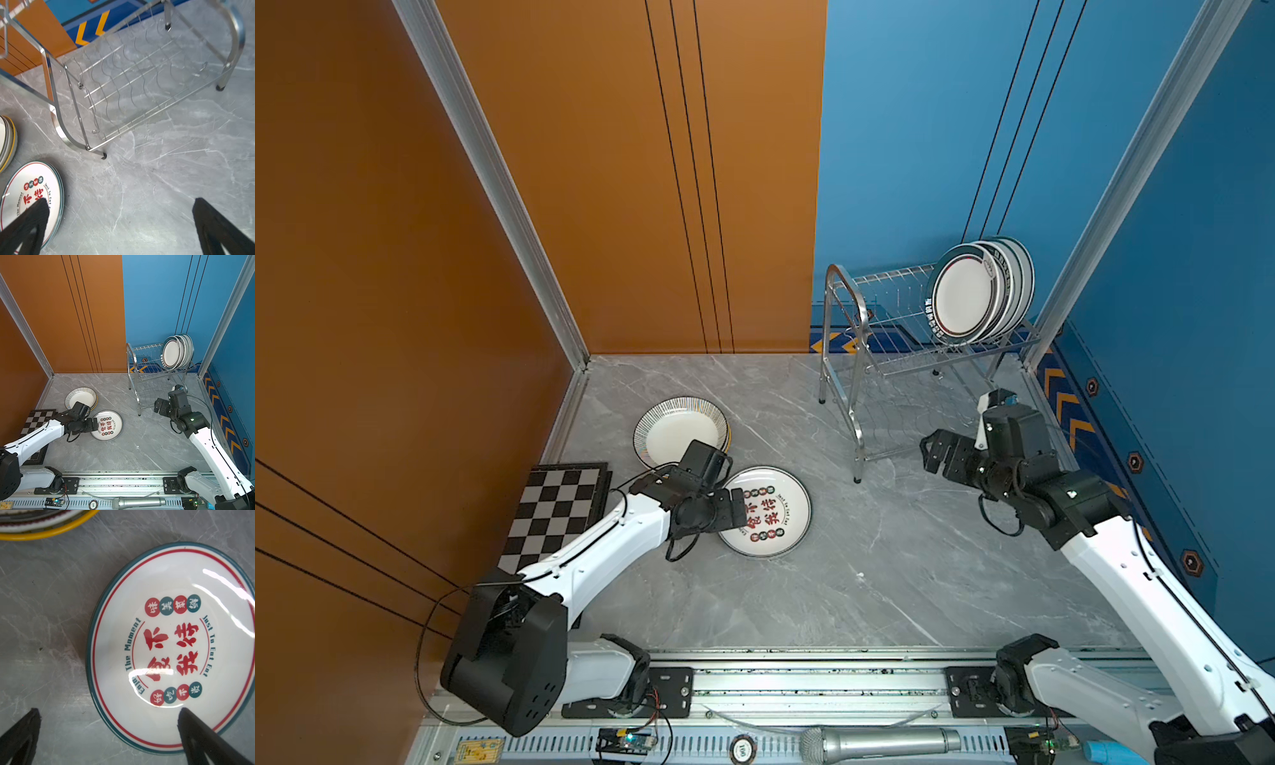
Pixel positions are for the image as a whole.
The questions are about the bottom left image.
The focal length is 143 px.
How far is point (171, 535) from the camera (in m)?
0.16
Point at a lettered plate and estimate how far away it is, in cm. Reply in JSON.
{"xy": [176, 646], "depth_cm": 15.7}
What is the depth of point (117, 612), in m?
0.14
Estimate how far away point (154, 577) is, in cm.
14.1
